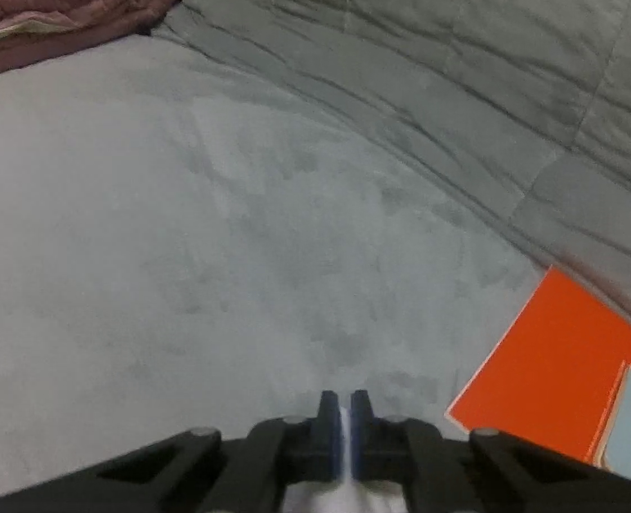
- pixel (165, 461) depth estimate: 8.2 cm
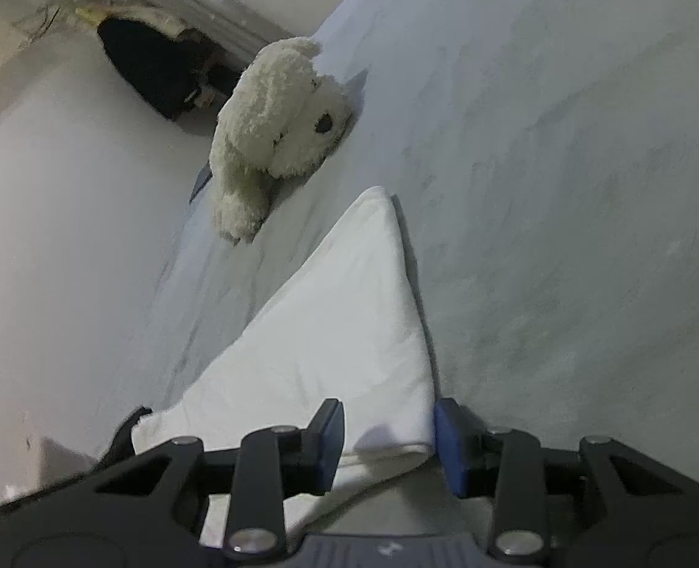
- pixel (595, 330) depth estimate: 11.7 cm
